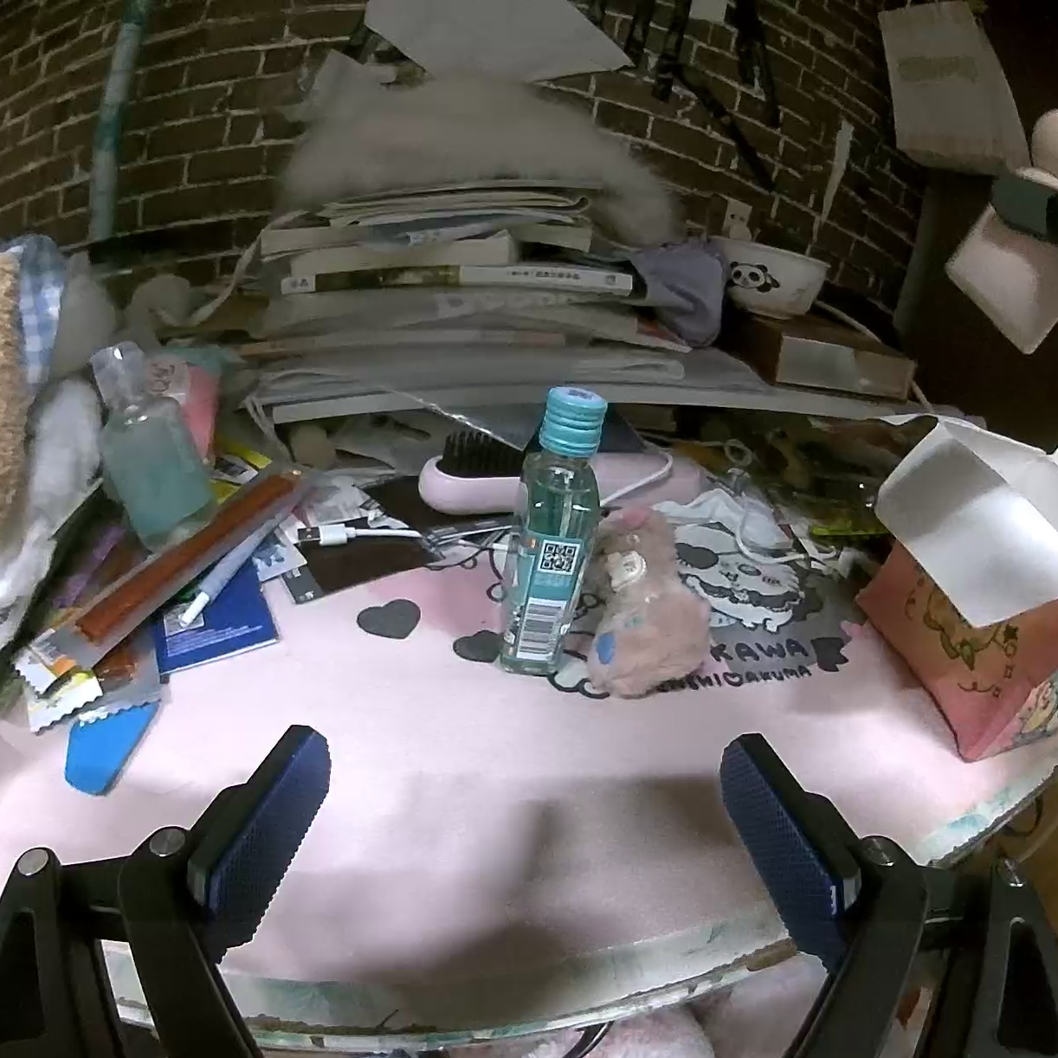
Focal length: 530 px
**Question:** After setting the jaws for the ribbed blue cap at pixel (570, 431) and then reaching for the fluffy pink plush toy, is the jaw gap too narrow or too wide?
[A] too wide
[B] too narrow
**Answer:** [B]

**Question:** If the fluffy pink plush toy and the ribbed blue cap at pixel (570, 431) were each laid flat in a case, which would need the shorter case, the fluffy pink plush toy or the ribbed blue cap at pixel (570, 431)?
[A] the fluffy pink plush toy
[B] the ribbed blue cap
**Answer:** [B]

